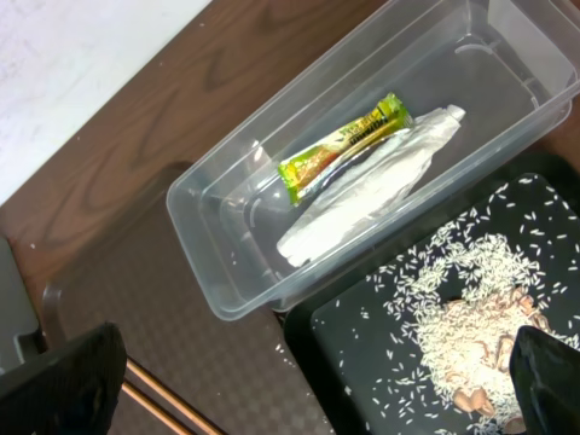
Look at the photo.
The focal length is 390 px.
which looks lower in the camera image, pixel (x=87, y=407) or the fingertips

Pixel (x=87, y=407) is lower in the camera image.

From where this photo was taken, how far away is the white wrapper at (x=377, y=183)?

The depth is 34.8 centimetres.

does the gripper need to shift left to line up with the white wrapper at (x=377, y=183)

no

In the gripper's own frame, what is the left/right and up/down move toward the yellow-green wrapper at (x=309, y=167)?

Go 0.5 centimetres left and 4.3 centimetres down.

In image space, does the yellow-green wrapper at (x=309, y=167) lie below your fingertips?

No.

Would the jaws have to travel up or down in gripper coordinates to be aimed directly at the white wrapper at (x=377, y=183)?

You'd move down.

